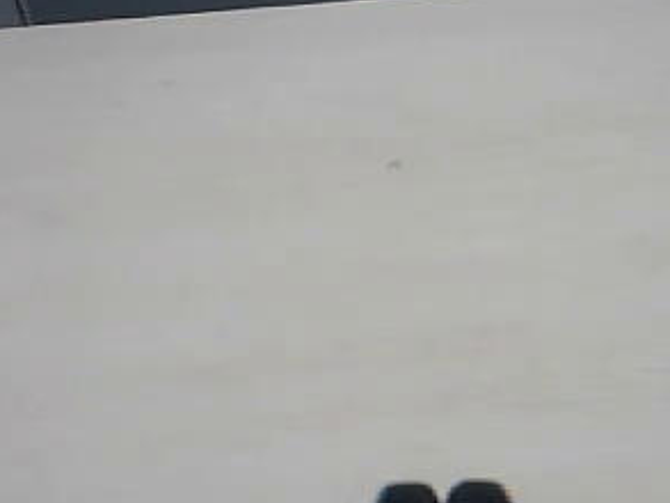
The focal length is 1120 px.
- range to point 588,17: 639 mm
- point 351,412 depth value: 393 mm
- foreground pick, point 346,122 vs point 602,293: point 602,293
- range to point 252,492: 368 mm
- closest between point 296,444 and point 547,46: point 296,444
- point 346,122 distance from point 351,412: 214 mm
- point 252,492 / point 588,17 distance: 385 mm
